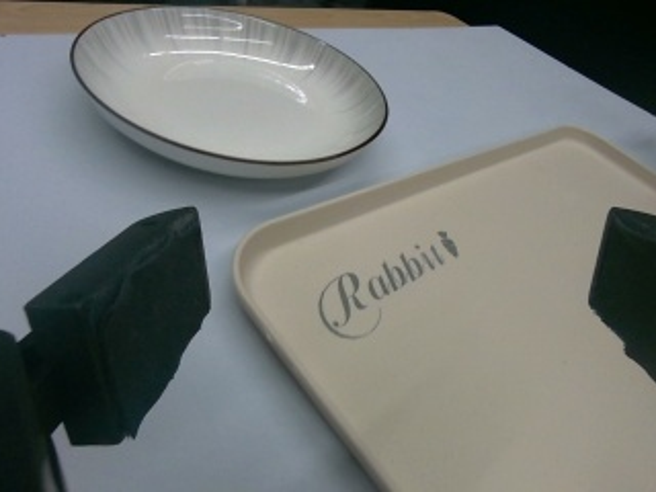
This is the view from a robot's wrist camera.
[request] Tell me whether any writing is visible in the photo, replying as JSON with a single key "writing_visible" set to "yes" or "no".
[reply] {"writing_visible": "yes"}
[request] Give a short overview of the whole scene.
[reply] A shallow white dish and a beige tray with rounded corners sit on a pale surface. Two dark gripper fingers reach in from the left and right sides. The background is dark at the upper right, with a strip of wood-coloured surface along the top.
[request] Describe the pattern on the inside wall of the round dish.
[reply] It has fine grey streaks radiating outward toward a dark rim.
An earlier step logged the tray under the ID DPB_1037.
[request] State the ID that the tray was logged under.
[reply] The tray was logged under the ID DPB_1037.
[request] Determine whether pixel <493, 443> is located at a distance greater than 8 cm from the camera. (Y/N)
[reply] Y
